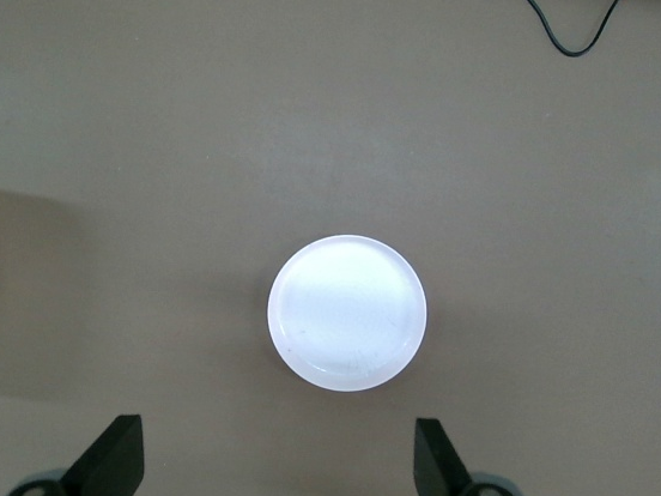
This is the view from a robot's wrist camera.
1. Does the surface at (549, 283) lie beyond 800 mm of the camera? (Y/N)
N
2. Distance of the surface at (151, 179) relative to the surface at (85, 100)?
Approx. 123 mm
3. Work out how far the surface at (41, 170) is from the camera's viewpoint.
Approx. 552 mm
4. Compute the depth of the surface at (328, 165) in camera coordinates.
Approx. 548 mm
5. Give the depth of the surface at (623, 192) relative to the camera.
Approx. 545 mm
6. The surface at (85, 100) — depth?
Approx. 547 mm
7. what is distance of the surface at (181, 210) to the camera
Approx. 553 mm
